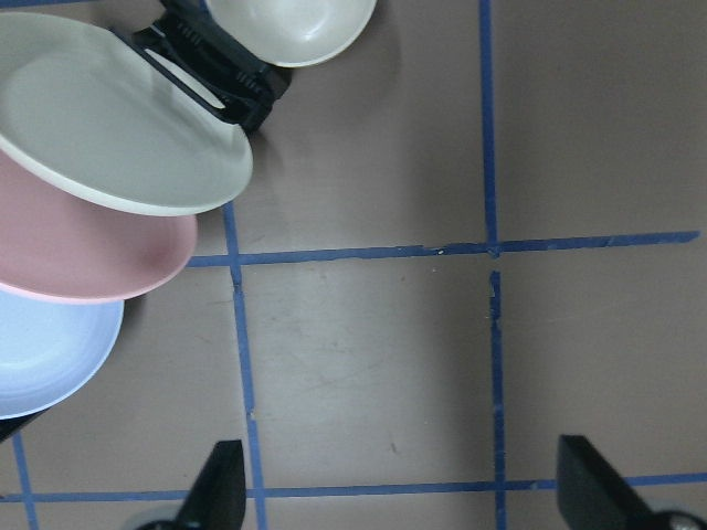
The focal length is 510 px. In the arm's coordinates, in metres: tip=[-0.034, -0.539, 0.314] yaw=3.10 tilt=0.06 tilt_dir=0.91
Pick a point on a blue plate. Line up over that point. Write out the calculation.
Blue plate: at (55, 345)
Going straight down, the gripper lands at: (382, 274)
Gap right in the image ≈ -0.306 m
Gap up in the image ≈ -0.064 m
Image right, in the arm's axes = (cos(yaw), sin(yaw)) = (cos(3.10), sin(3.10)) = (-0.999, 0.042)
Image up, in the arm's axes = (-sin(yaw), cos(yaw)) = (-0.042, -0.999)
Move = gap right × image right + gap up × image up = -0.306 × (-0.999, 0.042) + (-0.064) × (-0.042, -0.999) = (0.308, 0.051) m
New position = tip + move = (-0.034, -0.539) + (0.308, 0.051) = (0.274, -0.488) m
Length of the move = √(0.308² + 0.051²) = 0.312 m
Lined up before the move (within 0.02 m)? 0.312 ≥ 0.02, so no
